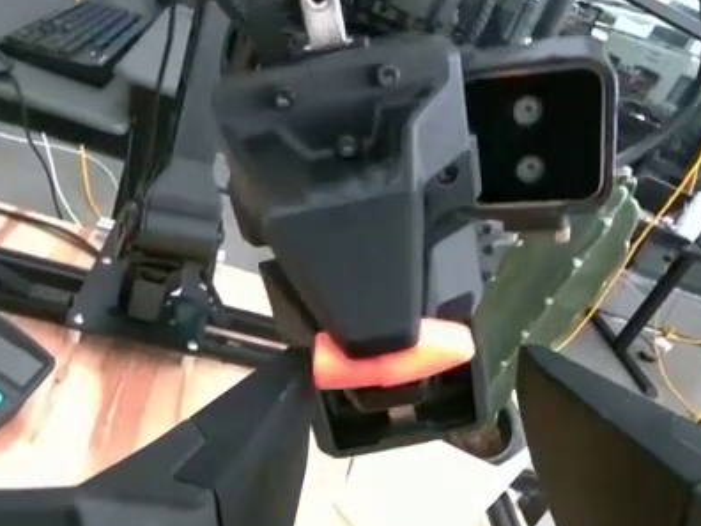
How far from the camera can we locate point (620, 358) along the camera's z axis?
308.9 cm

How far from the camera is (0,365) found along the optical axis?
44.5cm

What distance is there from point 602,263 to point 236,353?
381 millimetres

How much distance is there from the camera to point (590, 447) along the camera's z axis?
3.07 inches

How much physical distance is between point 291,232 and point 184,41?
0.443 metres

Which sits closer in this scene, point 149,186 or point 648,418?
point 648,418

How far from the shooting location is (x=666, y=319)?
12.328 feet

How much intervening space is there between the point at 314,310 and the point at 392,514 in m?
0.388

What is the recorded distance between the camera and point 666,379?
2998 mm

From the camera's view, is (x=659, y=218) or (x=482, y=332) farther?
(x=659, y=218)

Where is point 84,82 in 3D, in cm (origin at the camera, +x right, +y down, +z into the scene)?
(-41.1, -27.9, 89.5)

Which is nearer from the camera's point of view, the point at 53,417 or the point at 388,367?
the point at 388,367

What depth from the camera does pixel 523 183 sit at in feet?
0.514

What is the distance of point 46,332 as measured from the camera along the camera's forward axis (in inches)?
20.96

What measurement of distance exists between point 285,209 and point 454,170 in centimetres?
4.8

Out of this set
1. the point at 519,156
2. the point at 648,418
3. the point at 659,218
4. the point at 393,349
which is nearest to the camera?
the point at 648,418

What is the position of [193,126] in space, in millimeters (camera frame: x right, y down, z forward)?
(-134, -117, 494)

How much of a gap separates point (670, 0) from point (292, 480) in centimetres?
409.9

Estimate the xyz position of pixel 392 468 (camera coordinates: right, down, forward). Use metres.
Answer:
(0.032, 0.155, 0.430)

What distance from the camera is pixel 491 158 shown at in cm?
15.6

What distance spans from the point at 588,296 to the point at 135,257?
0.387 meters

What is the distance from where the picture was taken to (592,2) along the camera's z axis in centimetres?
338.2

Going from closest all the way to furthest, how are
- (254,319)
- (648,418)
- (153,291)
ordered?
(648,418), (153,291), (254,319)
